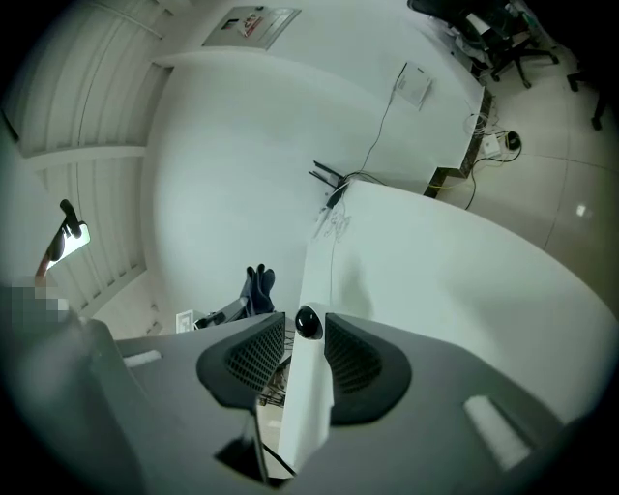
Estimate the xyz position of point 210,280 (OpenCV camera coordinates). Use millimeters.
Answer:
(-1080, 422, 1421)

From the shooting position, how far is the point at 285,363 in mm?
2096

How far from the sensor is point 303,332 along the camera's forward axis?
21.9 centimetres

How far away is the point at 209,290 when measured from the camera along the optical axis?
58.54 inches

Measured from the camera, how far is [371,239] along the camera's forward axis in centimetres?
32.3

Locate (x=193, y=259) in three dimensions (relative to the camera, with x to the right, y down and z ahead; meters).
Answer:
(-1.208, 0.177, 1.318)

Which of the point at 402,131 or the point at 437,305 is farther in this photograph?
the point at 402,131

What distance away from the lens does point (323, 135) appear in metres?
0.840

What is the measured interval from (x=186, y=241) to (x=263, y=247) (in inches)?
33.59

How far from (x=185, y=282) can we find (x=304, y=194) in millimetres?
1785

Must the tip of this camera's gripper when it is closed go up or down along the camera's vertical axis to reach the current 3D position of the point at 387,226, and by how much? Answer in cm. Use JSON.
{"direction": "up", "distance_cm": 8.7}

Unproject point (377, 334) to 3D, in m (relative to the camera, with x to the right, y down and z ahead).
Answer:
(0.038, 0.050, 0.067)

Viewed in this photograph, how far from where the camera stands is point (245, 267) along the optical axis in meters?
1.319

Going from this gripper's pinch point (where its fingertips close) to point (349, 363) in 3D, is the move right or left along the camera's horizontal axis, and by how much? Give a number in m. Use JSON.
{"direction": "right", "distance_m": 0.033}

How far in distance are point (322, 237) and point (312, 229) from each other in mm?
334

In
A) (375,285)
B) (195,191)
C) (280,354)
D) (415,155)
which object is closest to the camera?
(280,354)

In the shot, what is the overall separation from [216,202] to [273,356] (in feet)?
4.234

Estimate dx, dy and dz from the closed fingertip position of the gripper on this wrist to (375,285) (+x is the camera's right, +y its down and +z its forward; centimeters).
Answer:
(13.0, 2.4, 13.8)

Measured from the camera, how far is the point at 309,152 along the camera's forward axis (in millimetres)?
906

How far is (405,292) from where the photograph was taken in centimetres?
17.5

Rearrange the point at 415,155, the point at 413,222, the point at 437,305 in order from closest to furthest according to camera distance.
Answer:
the point at 437,305, the point at 413,222, the point at 415,155

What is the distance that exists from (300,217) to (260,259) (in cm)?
53.6

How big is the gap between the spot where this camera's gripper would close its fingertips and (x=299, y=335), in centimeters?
46.0

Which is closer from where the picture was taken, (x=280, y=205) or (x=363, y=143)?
(x=363, y=143)

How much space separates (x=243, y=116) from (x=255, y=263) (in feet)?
3.955

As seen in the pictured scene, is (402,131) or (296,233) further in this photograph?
(296,233)

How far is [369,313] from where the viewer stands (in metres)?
0.224
